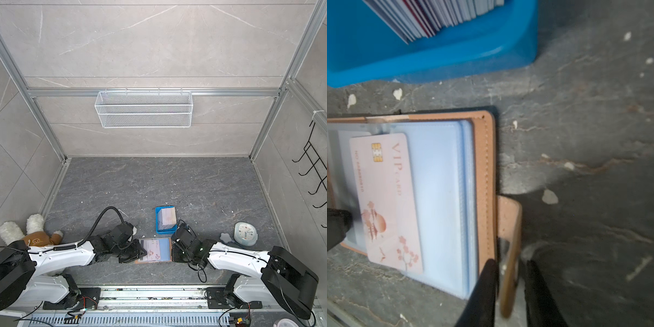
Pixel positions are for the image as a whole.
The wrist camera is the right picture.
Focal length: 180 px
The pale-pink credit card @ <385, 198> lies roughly 9.2 cm from the fingertips.
